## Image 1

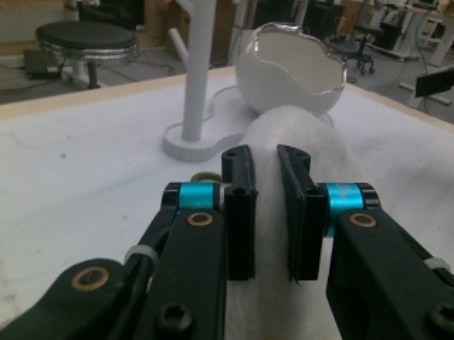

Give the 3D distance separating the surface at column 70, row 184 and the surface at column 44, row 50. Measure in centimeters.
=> 92.9 cm
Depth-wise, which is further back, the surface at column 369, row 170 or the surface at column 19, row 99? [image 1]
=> The surface at column 19, row 99
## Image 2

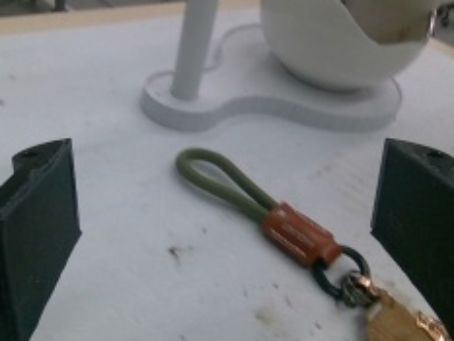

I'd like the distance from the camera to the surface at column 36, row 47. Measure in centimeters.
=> 32.5 cm
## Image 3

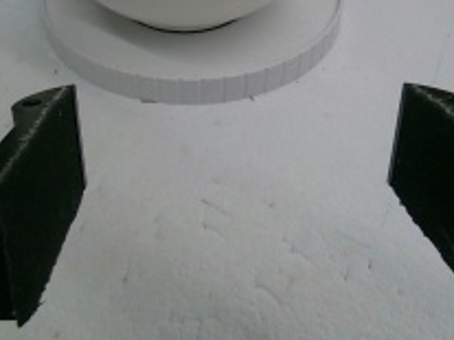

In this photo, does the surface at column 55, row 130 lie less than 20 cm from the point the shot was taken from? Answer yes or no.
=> Yes
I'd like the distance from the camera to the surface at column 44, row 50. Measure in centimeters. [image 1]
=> 97.8 cm
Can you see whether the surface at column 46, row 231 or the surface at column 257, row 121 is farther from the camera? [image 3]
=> The surface at column 257, row 121
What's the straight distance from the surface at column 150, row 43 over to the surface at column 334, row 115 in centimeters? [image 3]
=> 9.5 cm
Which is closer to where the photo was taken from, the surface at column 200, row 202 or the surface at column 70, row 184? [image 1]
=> The surface at column 200, row 202
